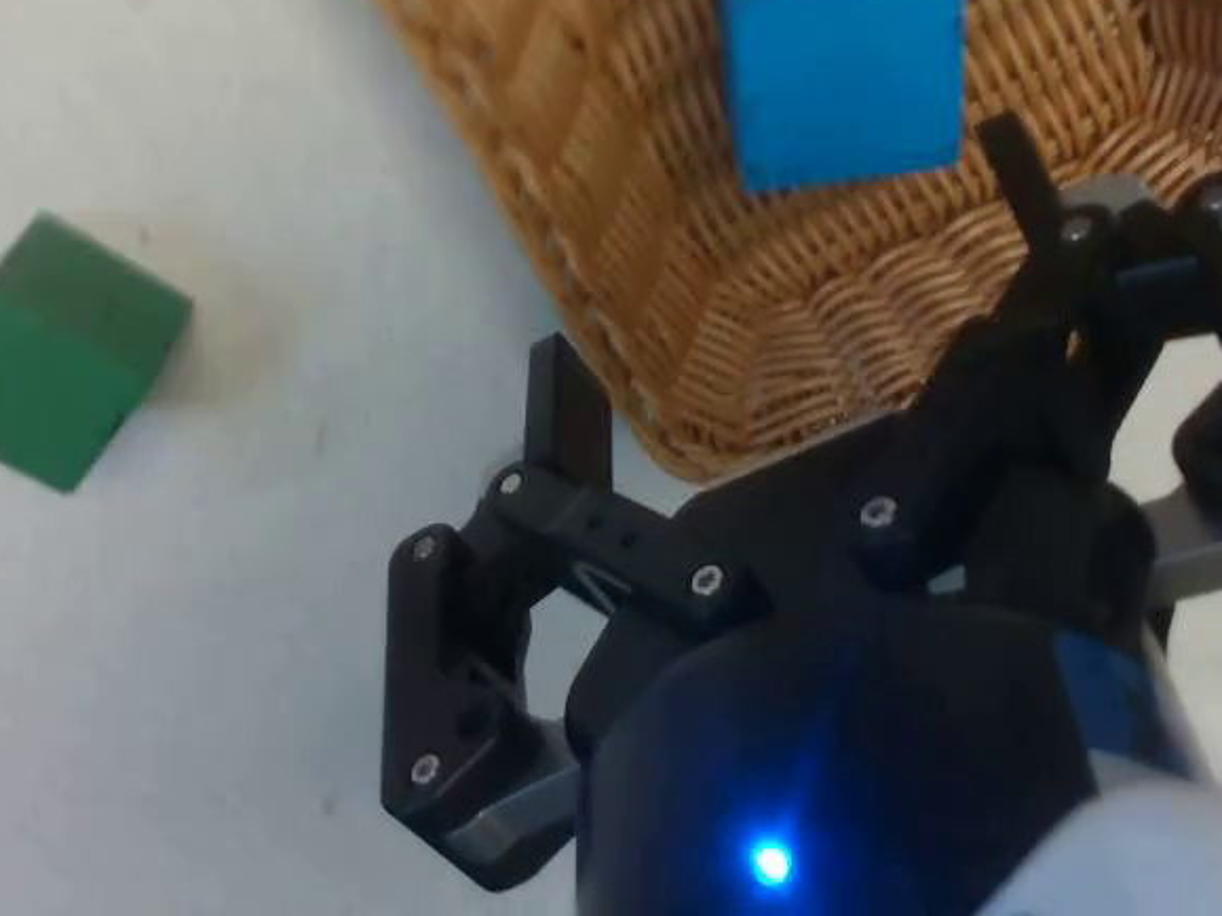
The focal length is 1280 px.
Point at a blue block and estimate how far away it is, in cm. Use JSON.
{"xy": [843, 43], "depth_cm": 28.1}
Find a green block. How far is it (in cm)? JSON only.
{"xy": [53, 353], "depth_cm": 34.1}
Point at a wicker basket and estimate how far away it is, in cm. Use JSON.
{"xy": [556, 93], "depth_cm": 31.8}
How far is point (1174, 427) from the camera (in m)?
0.421
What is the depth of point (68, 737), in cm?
49.1
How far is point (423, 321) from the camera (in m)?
0.394
